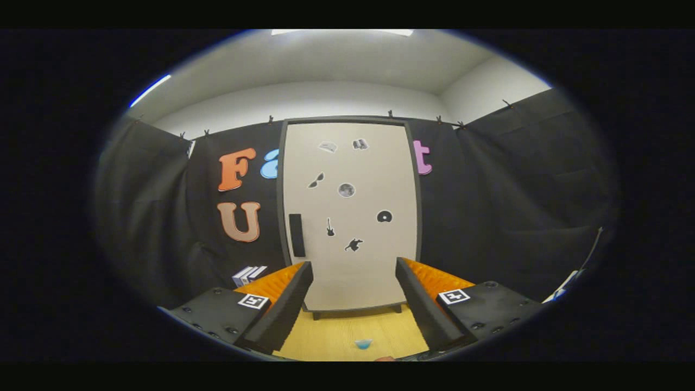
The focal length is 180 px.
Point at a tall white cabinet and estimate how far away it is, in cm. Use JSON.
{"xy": [349, 216], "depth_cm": 48.9}
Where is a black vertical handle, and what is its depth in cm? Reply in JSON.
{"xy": [297, 234], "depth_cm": 45.6}
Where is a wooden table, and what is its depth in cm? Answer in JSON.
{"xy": [336, 331], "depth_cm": 53.7}
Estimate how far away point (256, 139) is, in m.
1.066
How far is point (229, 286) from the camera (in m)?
0.890
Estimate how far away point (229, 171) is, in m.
0.977
